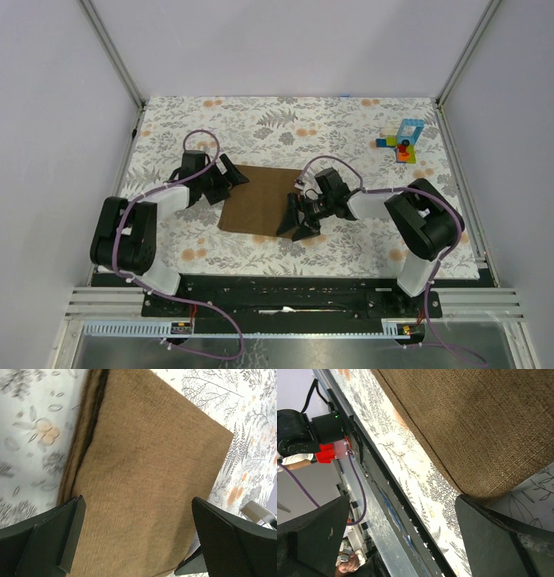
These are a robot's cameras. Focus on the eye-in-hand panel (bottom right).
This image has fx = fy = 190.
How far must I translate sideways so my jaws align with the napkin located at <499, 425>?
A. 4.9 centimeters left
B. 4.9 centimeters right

B

